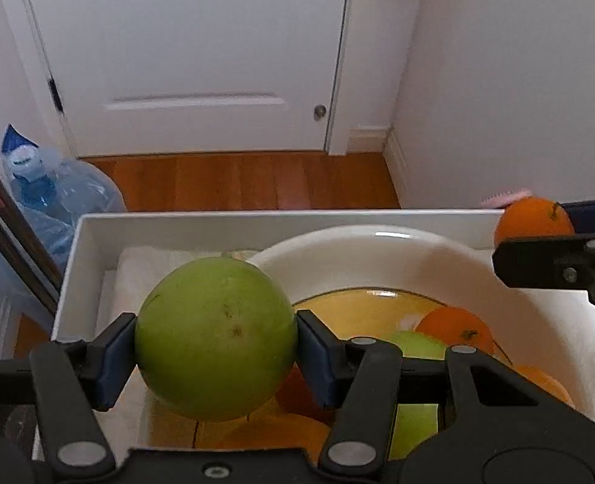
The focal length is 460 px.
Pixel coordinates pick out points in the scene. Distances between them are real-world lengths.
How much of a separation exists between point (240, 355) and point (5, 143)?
3.401 feet

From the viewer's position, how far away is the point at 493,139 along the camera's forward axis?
30.70 inches

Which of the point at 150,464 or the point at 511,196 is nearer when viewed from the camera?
the point at 150,464

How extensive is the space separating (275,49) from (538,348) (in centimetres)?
102.1

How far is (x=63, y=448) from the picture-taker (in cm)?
5.8

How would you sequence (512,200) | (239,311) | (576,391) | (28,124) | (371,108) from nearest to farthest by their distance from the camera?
1. (239,311)
2. (576,391)
3. (512,200)
4. (28,124)
5. (371,108)

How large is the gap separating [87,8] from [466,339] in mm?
1056

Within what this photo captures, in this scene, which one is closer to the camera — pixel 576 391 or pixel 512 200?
pixel 576 391

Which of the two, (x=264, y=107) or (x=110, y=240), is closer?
(x=110, y=240)

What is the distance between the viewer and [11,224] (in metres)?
0.341

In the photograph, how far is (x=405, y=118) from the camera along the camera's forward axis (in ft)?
3.916

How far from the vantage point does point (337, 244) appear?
212 mm

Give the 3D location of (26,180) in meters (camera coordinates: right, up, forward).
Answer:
(-0.426, 0.096, 0.625)

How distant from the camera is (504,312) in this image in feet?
0.691

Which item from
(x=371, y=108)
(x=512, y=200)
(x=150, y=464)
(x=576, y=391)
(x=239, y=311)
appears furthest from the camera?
(x=371, y=108)

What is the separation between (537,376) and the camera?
16.6 cm

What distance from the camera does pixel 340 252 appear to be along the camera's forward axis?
21.4cm

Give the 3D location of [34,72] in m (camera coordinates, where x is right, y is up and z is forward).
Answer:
(-0.664, 0.437, 0.973)

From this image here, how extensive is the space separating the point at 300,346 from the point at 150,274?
0.110 metres

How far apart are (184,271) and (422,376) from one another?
0.073 m

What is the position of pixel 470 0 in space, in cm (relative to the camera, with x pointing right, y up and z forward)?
(36.3, 46.2, 76.7)

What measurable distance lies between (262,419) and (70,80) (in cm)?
115.5

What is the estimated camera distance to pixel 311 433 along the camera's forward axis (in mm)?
146
